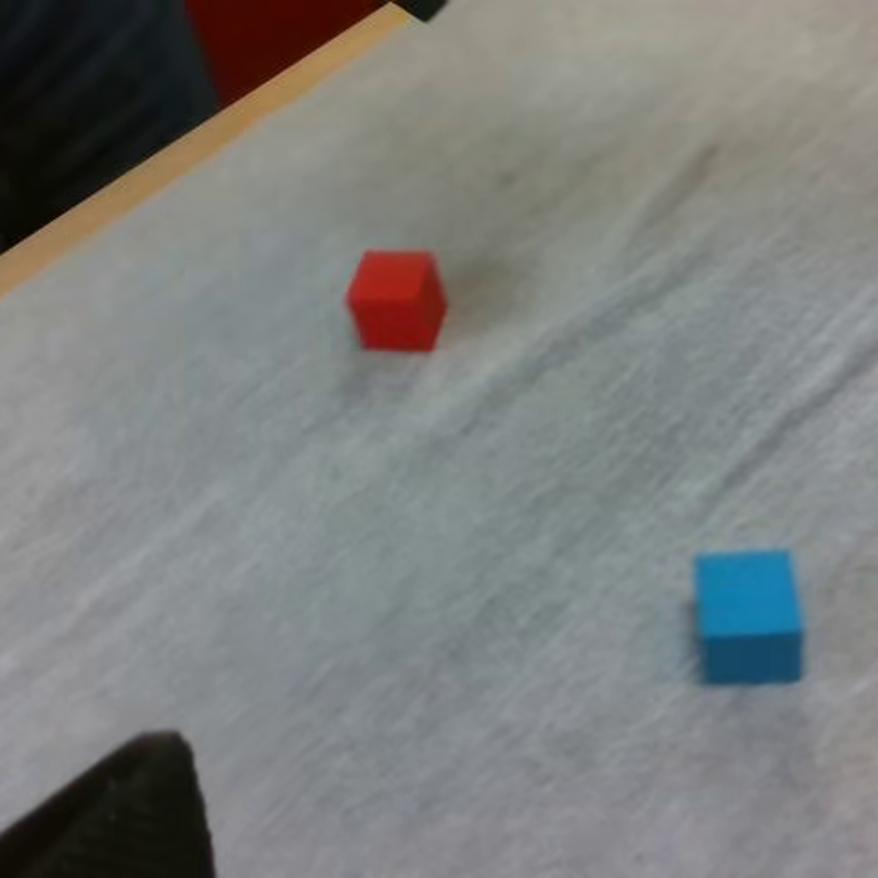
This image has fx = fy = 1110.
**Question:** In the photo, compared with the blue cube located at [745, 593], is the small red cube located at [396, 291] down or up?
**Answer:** up

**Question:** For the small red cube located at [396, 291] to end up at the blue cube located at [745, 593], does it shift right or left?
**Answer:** right

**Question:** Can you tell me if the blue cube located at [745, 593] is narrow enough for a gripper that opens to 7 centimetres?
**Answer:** yes

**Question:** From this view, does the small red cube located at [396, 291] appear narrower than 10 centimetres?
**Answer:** yes

